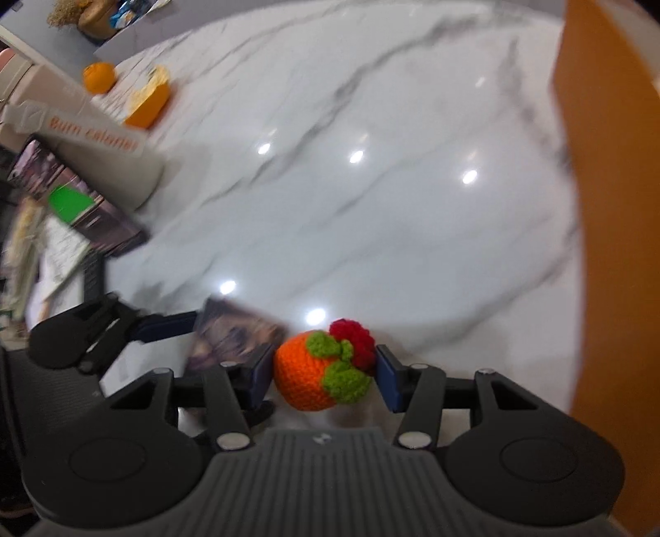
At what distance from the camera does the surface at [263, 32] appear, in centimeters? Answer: 31.2
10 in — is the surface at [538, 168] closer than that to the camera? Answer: Yes
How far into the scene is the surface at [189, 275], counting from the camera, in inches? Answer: 9.4
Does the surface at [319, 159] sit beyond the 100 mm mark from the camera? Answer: Yes
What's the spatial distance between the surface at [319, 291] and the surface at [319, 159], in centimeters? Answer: 10.2
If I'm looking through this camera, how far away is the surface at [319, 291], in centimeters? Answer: 19.6
